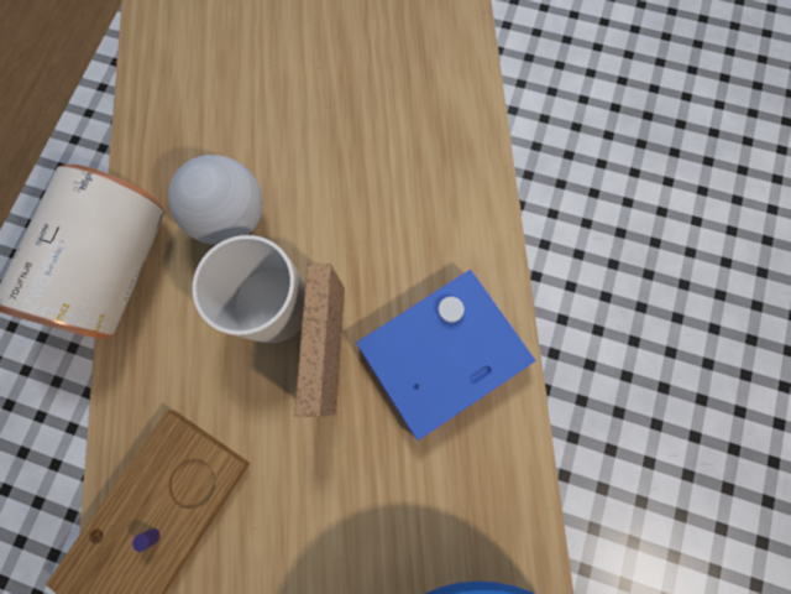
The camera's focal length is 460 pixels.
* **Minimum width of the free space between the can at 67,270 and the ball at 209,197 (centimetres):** 1 cm
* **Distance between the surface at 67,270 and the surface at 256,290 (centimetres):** 12 cm
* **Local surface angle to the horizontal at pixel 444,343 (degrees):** 0 deg
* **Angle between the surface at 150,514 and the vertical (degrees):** 90 deg
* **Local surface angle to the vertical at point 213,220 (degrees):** 38 deg
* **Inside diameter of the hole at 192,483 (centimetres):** 3 cm
